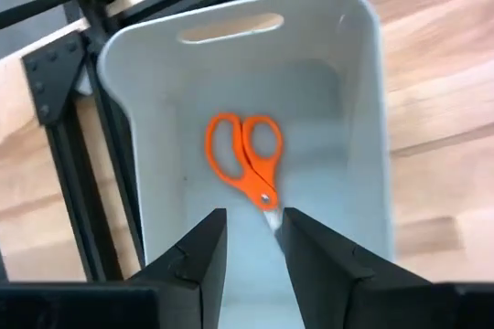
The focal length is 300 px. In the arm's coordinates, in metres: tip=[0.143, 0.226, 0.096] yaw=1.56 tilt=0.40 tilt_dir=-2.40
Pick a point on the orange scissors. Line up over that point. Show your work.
Orange scissors: pixel (248, 169)
Spot straight below the gripper: (285, 184)
Error right in the picture ≈ -0.027 m
Error up in the picture ≈ 0.011 m
Picture right, in the arm's axes = (cos(yaw), sin(yaw)) = (cos(1.56), sin(1.56)) = (0.011, 1.000)
Picture up, in the arm's axes = (-sin(yaw), cos(yaw)) = (-1.000, 0.011)
Move = error right * picture right + error up * picture up = -0.027 * (0.011, 1.000) + 0.011 * (-1.000, 0.011) = (-0.011, -0.027) m
Target = tip + move = (0.143, 0.226) + (-0.011, -0.027) = (0.132, 0.199) m
Length of the move = sqrt((-0.011)^2 + (-0.027)^2) = 0.029 m
Lined up before the move (within 0.02 m)? 0.029 >= 0.02, so no
